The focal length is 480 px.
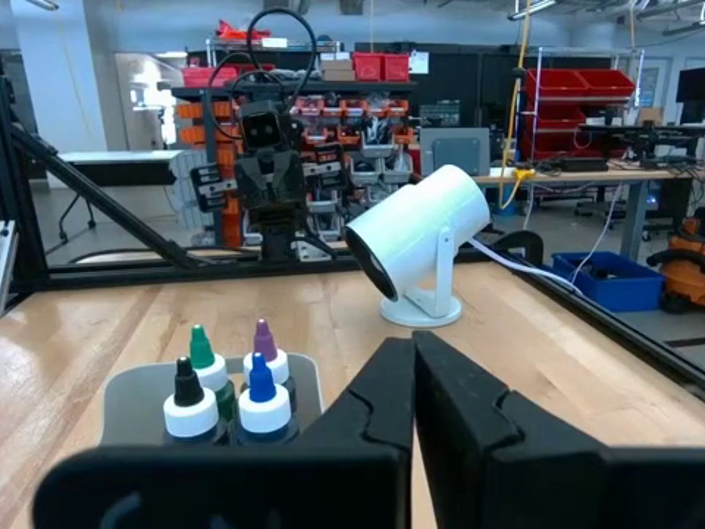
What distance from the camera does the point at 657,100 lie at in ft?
14.48

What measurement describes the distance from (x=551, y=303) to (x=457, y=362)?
1.908ft

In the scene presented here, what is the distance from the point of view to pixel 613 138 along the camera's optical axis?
355.6cm

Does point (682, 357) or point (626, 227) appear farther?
point (626, 227)

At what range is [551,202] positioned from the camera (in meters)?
4.29

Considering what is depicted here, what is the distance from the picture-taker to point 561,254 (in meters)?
2.77

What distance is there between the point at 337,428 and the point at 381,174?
218.0 cm

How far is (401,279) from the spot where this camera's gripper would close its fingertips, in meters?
0.41

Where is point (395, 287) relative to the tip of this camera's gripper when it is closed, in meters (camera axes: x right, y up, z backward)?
(0.034, -0.006, -0.413)

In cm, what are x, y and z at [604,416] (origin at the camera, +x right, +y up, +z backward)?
(21.0, -12.7, -38.8)

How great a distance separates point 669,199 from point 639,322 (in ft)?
5.19

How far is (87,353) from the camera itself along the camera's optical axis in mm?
517

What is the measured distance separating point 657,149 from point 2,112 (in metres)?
3.70

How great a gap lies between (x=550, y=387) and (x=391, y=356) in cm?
39.4

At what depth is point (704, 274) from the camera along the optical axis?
232.7cm

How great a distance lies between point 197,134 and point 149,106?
269.4cm

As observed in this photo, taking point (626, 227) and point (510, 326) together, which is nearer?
point (510, 326)

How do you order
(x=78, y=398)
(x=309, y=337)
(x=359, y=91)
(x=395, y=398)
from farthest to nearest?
(x=359, y=91), (x=309, y=337), (x=78, y=398), (x=395, y=398)

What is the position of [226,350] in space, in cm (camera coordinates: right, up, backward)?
(-13.5, -9.3, -51.7)

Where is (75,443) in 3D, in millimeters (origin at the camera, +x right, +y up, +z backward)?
(-218, -140, -377)

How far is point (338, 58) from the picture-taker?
2122mm

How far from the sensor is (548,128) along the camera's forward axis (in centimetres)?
365.2

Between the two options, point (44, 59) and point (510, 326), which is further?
point (44, 59)

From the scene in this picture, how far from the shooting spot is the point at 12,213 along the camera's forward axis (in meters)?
0.66

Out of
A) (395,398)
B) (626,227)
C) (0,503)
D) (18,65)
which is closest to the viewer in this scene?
(395,398)

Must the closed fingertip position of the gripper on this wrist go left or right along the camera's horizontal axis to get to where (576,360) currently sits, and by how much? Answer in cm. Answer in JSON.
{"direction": "right", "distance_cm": 21.4}

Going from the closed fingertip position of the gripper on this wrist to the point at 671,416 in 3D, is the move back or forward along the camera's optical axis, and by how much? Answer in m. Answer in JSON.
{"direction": "forward", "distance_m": 0.274}
